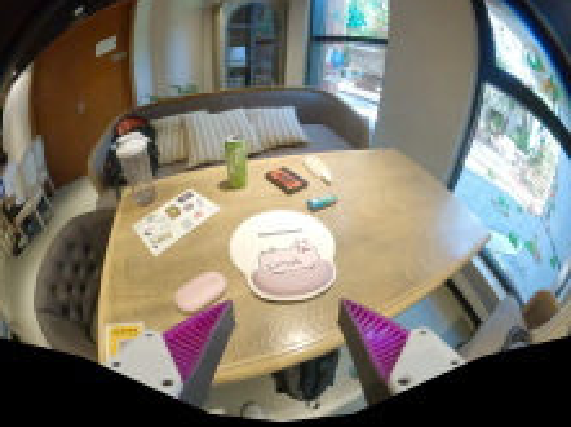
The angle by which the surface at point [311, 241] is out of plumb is 89 degrees.
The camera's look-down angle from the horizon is 40 degrees.
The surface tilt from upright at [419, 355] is 49 degrees.
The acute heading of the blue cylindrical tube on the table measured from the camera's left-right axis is 24 degrees.
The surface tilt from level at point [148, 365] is 39 degrees.
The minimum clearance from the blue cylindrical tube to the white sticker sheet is 23 cm.
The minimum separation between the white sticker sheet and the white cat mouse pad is 8 cm.
